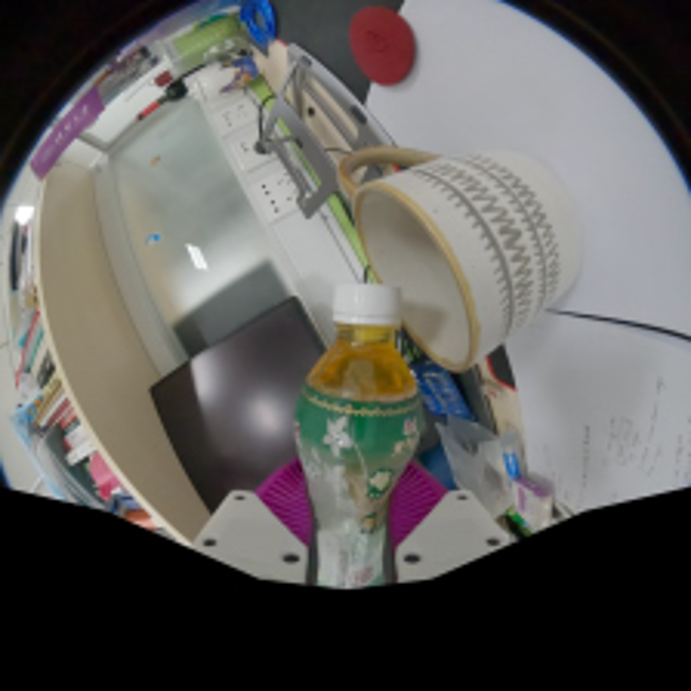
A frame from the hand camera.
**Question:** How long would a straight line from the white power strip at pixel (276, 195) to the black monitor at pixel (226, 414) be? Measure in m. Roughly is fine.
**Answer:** 0.36 meters.

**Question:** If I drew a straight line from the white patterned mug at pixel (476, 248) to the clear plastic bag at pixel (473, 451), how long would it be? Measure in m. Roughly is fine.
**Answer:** 0.30 meters.

